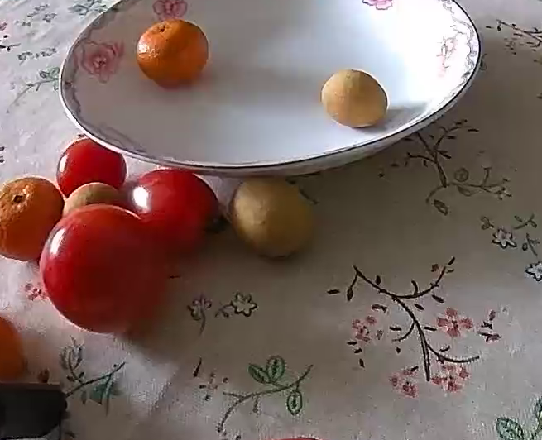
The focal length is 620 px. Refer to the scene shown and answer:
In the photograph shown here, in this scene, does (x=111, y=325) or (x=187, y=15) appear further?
(x=187, y=15)

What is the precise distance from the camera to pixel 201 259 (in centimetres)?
21.6

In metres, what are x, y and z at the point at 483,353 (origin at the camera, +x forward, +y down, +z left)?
(0.178, 0.040, -0.065)

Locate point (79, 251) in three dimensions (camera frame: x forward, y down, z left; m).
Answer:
(0.179, 0.008, 0.057)

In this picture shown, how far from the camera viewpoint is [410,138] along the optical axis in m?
0.249

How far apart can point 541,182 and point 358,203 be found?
0.241 ft

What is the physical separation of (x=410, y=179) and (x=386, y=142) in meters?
0.038

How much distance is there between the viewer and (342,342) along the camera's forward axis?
187 mm

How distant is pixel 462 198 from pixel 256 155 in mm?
79

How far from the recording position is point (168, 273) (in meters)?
0.214

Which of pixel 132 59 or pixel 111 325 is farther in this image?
pixel 132 59

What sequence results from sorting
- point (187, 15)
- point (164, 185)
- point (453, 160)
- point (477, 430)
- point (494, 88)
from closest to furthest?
1. point (477, 430)
2. point (164, 185)
3. point (453, 160)
4. point (494, 88)
5. point (187, 15)

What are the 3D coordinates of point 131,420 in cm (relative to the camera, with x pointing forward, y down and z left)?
(17.6, 5.9, 4.3)

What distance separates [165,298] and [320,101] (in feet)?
0.363

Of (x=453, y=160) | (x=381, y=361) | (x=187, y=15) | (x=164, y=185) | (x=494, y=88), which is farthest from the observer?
(x=187, y=15)

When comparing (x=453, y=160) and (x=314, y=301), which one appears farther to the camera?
(x=453, y=160)

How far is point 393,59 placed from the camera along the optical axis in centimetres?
27.5

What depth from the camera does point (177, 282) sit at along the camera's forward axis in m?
0.211

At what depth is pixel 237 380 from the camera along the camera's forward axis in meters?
0.182

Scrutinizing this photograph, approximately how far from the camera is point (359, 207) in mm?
226

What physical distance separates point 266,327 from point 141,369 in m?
0.042

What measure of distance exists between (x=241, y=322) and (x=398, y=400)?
2.24 inches

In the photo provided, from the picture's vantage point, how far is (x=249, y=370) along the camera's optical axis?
7.27 inches
